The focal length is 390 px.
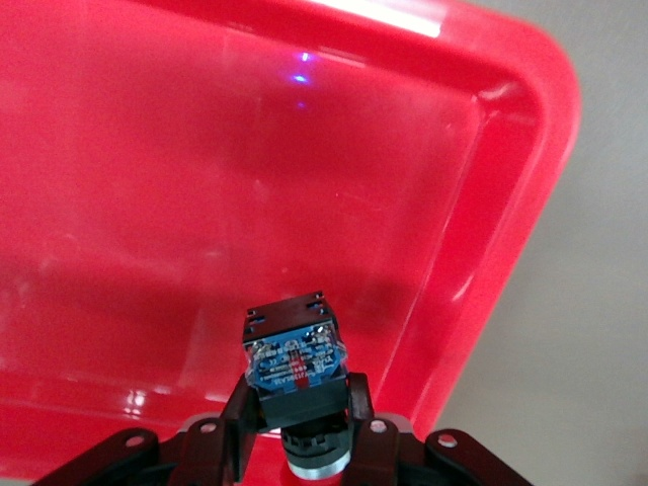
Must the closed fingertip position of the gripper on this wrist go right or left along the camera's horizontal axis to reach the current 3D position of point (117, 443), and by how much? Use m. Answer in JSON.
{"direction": "left", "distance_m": 0.047}

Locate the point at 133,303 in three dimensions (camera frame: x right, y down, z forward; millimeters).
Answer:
(-100, 29, 201)

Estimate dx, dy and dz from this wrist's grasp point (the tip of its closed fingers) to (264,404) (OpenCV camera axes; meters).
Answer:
(-0.012, -0.006, -0.023)

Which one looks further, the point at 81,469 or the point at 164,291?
the point at 164,291

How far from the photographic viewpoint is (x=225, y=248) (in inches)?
7.42

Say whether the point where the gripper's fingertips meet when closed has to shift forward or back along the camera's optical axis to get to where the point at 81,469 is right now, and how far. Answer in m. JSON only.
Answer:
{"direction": "back", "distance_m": 0.068}

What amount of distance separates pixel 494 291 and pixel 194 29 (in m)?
0.16

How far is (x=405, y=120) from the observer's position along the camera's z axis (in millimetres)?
166

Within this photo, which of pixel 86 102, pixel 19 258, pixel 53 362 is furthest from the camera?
pixel 53 362

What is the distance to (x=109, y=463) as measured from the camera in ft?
0.32

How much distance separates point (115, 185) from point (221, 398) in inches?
5.25

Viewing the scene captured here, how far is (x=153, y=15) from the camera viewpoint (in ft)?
0.48

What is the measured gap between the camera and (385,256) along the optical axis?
193 mm

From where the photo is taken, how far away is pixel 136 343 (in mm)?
212

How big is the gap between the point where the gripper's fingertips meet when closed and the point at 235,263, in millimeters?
70

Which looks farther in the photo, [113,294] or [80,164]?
[113,294]

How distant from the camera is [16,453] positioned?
0.692 feet

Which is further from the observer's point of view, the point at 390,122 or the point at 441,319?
the point at 441,319

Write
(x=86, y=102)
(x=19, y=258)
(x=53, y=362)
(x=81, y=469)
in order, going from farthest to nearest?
(x=53, y=362), (x=19, y=258), (x=86, y=102), (x=81, y=469)

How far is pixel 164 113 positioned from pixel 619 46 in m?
0.19

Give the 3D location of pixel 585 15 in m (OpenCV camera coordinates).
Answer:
(0.101, -0.090, 0.152)

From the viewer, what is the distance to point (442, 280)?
0.623 feet

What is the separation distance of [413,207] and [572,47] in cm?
8.9

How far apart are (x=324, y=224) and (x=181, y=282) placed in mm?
78

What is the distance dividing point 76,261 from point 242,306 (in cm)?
8.3

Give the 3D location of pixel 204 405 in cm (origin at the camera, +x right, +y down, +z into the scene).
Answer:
(-7.3, 9.4, 23.3)

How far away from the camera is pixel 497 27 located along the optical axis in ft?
0.41
